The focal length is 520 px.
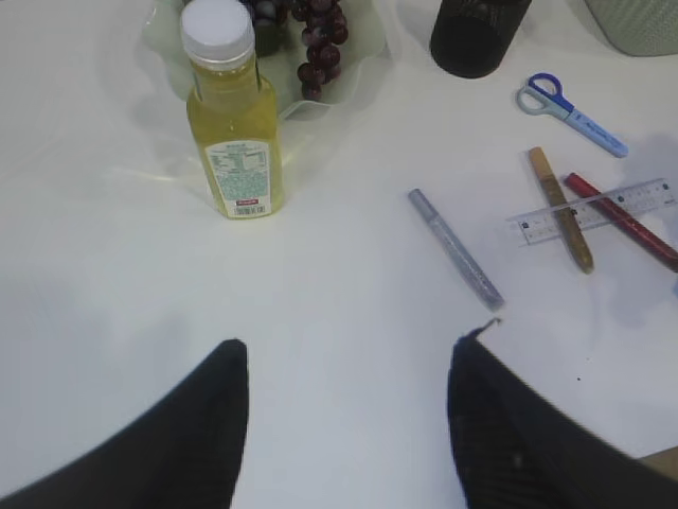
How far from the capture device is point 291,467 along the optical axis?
1.278ft

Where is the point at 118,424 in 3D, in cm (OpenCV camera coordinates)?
(-16.5, 13.9, 39.0)

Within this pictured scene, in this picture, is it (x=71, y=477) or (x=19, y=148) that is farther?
(x=19, y=148)

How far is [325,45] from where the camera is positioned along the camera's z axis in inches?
18.31

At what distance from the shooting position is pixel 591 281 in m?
0.468

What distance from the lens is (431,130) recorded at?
1.690ft

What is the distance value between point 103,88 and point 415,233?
32.5 cm

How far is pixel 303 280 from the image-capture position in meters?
0.445

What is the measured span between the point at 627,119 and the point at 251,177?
40.0 centimetres

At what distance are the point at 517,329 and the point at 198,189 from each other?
0.304 metres

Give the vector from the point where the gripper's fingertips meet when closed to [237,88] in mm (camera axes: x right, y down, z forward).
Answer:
(-64, -121, 194)

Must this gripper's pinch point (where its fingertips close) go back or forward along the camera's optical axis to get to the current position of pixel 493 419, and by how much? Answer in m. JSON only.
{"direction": "back", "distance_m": 0.029}

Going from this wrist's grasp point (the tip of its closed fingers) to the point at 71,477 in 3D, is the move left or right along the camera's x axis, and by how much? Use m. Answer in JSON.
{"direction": "left", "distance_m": 0.037}

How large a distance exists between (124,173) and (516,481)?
0.455 m

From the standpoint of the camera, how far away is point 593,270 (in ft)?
1.548

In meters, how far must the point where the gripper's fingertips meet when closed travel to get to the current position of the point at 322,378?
0.306

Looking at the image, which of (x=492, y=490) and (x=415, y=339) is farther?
(x=415, y=339)

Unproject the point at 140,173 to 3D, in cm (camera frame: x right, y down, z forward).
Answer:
(-17.9, -5.7, 46.9)

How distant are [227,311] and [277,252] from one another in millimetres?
65

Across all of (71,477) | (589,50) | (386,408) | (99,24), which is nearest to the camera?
(71,477)

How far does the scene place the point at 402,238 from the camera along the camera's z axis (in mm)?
468

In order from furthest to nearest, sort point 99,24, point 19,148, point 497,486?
point 99,24, point 19,148, point 497,486

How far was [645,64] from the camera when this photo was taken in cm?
57.1

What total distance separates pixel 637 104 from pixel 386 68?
265 mm

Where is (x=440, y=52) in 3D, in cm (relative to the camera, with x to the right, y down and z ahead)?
(10.3, -19.0, 53.7)

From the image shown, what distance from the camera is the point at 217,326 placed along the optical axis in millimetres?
424
